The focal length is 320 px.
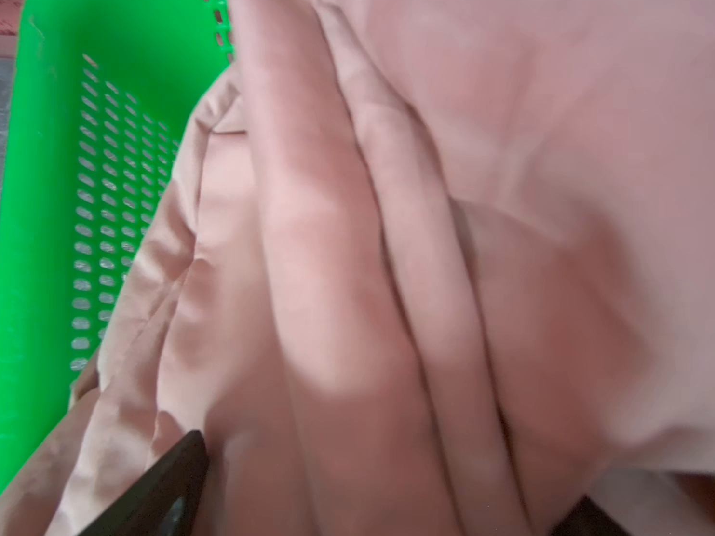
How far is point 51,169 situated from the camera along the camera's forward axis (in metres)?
0.13

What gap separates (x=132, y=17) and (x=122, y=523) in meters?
0.20

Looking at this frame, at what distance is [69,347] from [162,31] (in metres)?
0.16

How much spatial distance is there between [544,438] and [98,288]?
0.541ft

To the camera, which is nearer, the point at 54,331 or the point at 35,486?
the point at 35,486

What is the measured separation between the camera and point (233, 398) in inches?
3.43

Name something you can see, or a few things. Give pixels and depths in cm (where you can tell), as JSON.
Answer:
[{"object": "green basket", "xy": [37, 236], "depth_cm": 11.8}, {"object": "pink shorts", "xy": [438, 211]}]

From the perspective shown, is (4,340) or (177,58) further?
(177,58)

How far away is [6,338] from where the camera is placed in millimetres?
106

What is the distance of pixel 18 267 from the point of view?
11.2 cm

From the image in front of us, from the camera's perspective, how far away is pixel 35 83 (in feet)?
0.42

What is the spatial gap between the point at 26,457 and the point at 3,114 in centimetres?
25.2

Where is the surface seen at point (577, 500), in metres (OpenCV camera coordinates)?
(0.043, 0.042, 0.065)

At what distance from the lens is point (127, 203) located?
156mm

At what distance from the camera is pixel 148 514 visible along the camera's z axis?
0.07 meters

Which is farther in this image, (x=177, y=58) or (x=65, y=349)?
(x=177, y=58)

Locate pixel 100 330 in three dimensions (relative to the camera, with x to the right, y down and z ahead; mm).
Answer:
(-108, 25, 131)

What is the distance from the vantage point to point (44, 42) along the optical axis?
0.436 ft
